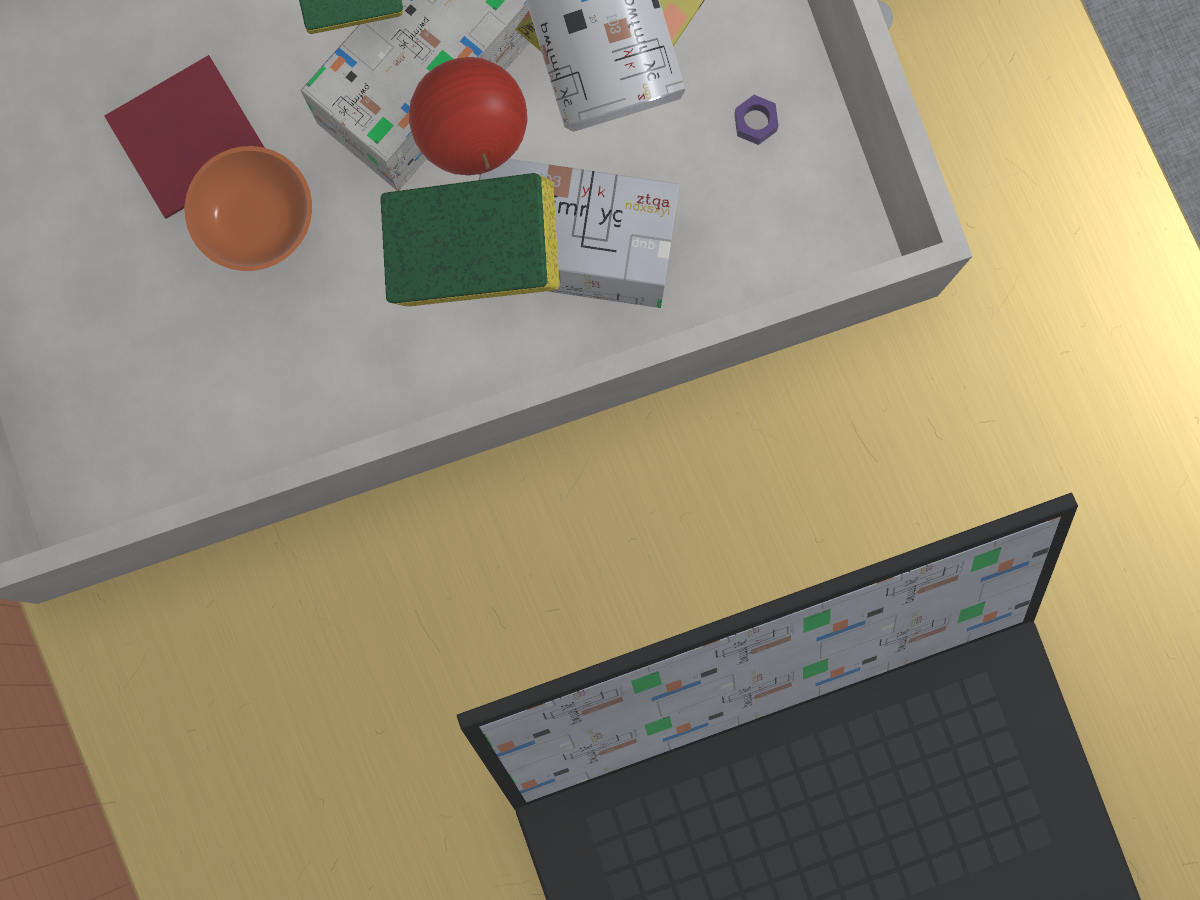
- Along the viewing direction, how far away is the bowl at (248, 208) in centimetres?
= 126
- What's the z-distance of the sponge at (470, 240) from the camera in centimetres?
= 116
- How far from the laptop at (824, 745) is the sponge at (470, 240) in centimetres?
= 38
- How far does the camera sit from the laptop at (824, 745) in centimetres?
= 122
- What's the range from the camera to the tile at (180, 130) in centimetres?
= 127
